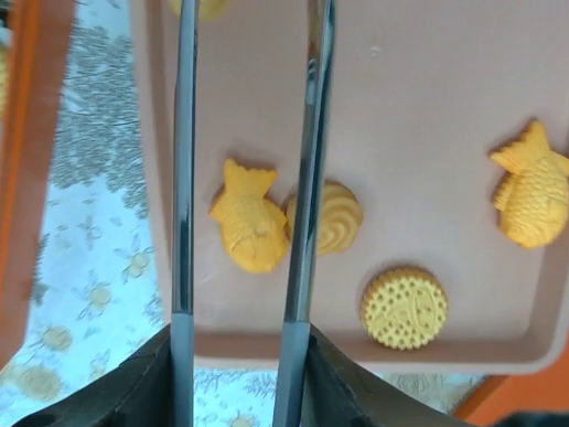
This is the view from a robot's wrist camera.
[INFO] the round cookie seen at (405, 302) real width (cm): 4.9
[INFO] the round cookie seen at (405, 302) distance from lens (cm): 26.7
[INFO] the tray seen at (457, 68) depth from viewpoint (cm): 23.6
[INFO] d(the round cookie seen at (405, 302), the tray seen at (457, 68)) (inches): 4.9
